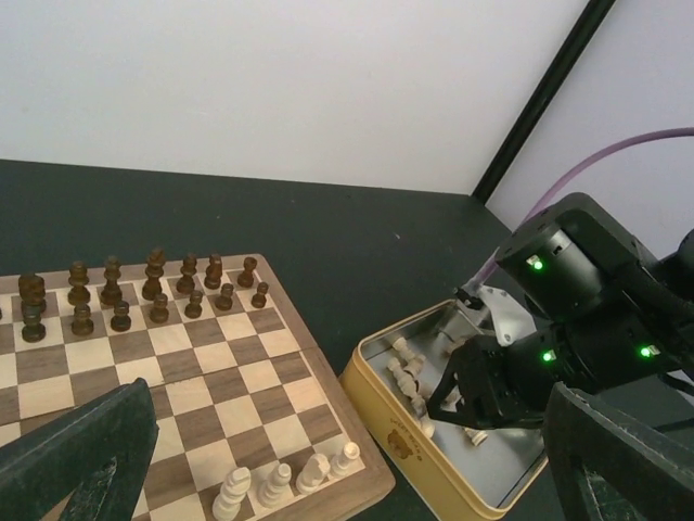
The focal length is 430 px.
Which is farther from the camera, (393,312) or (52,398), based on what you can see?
(393,312)

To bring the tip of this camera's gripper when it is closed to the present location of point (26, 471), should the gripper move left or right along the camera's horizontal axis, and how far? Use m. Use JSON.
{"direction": "left", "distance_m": 0.046}

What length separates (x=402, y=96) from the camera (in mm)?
731

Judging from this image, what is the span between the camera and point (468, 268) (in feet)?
2.268

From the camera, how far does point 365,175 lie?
817 millimetres

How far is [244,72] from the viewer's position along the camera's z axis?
59.0 cm

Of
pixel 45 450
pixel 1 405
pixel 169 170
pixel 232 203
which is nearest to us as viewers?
pixel 45 450

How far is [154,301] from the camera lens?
14.39 inches

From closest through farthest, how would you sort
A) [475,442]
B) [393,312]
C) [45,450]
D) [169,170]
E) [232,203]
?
[45,450], [475,442], [393,312], [232,203], [169,170]

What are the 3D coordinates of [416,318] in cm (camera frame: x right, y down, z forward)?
(7.6, 6.1, 47.1)

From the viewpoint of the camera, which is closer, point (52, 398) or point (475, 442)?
point (52, 398)

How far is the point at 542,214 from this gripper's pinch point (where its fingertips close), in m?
0.243

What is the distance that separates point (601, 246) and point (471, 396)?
0.150 meters

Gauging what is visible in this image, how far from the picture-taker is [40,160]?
1.812 feet

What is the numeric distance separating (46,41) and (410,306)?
53.0 cm

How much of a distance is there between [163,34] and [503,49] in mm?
565

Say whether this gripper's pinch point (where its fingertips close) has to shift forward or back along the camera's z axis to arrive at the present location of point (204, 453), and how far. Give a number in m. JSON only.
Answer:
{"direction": "forward", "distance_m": 0.210}

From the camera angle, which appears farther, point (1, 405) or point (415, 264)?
point (415, 264)

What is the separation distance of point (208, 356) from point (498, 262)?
0.250 meters

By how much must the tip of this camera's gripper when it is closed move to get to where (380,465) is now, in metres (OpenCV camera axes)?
(0.025, 0.132, 0.251)

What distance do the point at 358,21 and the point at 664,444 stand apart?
0.663 meters

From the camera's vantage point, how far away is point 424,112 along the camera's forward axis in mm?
775

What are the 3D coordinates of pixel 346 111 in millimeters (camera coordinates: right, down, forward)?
(-4, -253, 703)

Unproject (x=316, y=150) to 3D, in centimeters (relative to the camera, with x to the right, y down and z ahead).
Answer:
(-5.6, -19.5, 73.0)

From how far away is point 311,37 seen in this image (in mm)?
597

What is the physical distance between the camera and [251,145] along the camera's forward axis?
672 millimetres

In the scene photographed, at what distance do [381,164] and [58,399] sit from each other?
0.649 metres
